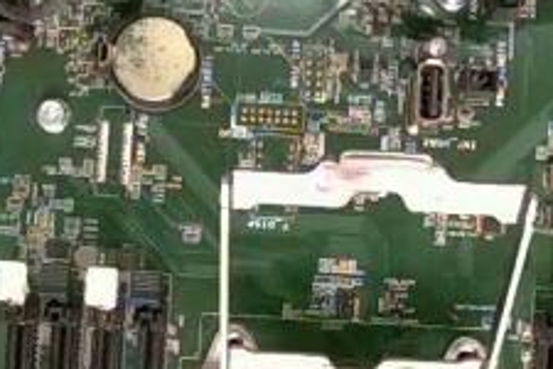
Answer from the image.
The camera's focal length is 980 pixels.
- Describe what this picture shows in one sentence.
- A close-up from above of a green circuit board with a round coin battery, small connectors, dark slots with white clips, and a large metal frame at the lower right.
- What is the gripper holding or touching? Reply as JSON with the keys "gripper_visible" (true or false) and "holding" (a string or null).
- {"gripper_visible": false, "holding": null}
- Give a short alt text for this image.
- Close-up of a green computer motherboard
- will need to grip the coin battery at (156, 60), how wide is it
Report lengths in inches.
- Side to side, the width of the coin battery at (156, 60) is about 0.9 inches.
